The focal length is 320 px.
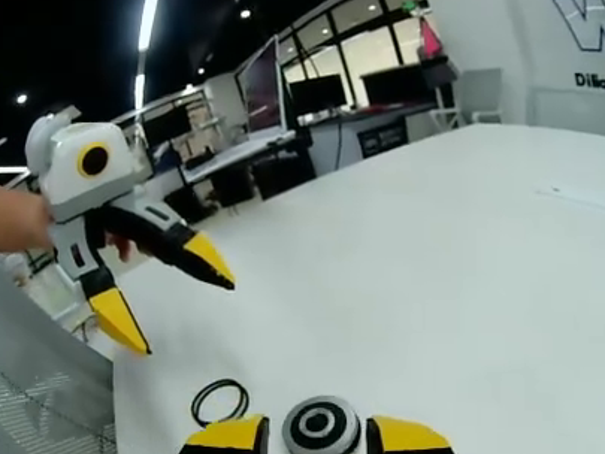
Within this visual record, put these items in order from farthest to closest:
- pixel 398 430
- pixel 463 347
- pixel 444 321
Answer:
pixel 444 321
pixel 463 347
pixel 398 430

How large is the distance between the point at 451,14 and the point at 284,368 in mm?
2510

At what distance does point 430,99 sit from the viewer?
220.2cm

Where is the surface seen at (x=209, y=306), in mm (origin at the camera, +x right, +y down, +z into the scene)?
(-101, 85, 325)

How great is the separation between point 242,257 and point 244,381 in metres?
0.218

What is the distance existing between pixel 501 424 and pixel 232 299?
27.6cm

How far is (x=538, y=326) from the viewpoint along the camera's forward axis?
16.9 centimetres

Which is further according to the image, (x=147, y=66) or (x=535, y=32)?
(x=147, y=66)

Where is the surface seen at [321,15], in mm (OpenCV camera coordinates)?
(212, -2774, 3444)

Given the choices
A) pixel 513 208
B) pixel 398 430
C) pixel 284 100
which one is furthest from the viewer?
pixel 284 100

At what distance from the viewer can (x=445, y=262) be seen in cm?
27.5

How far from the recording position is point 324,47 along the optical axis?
369.6 cm

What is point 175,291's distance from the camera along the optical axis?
38.4cm

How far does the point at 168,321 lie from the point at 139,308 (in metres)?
0.082

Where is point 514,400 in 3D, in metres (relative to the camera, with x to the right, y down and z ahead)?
(0.121, 0.096, 0.129)

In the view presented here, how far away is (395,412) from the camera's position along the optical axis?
15.4cm

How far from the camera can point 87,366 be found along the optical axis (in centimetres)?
26.5

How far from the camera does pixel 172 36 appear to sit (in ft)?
10.039

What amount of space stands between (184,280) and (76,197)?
0.238 m

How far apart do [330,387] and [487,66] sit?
2.306 meters

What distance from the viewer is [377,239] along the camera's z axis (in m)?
0.352

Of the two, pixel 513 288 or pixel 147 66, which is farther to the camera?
pixel 147 66

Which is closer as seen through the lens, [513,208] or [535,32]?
[513,208]
